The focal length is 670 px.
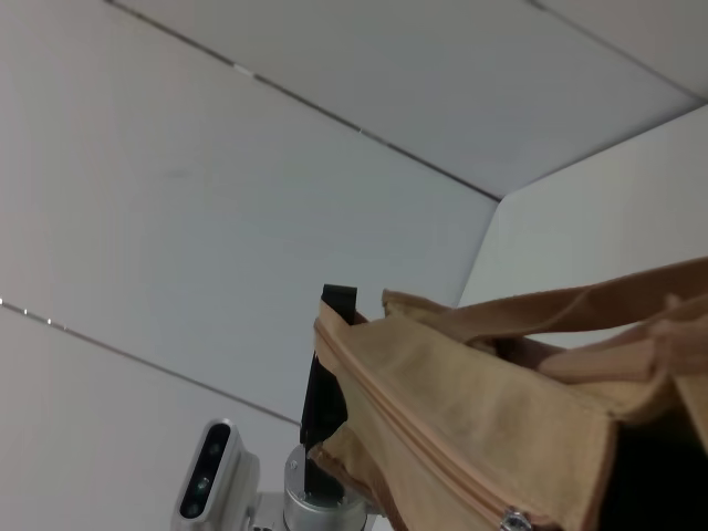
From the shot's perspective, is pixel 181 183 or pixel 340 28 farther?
pixel 181 183

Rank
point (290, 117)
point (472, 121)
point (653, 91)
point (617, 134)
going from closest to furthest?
1. point (653, 91)
2. point (617, 134)
3. point (472, 121)
4. point (290, 117)

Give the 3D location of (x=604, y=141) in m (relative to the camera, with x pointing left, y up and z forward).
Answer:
(-0.264, 0.137, 0.732)

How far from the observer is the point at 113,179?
0.865 m

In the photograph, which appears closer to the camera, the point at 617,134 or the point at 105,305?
the point at 617,134

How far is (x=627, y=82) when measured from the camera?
0.637 meters

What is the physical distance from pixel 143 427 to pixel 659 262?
630 millimetres

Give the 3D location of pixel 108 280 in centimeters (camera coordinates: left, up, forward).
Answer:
(32.0, -1.7, 85.3)

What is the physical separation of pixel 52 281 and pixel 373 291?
41.1 centimetres

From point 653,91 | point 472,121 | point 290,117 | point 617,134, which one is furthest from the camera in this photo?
point 290,117

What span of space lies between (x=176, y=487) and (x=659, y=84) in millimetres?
711

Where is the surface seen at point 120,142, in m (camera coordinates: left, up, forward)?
(0.312, 0.162, 0.872)

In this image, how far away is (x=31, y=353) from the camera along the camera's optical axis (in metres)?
0.825

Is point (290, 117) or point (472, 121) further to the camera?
point (290, 117)

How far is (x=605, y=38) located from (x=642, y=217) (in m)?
0.162

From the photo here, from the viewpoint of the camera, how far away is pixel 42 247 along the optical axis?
0.839m

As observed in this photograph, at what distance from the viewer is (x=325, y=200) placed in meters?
0.927

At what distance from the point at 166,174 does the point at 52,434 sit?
13.84 inches

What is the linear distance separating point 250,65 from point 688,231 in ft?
2.066

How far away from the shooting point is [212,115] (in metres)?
0.902

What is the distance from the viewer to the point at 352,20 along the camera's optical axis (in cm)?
74.3

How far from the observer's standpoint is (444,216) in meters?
0.965

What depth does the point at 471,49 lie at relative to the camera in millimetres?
695
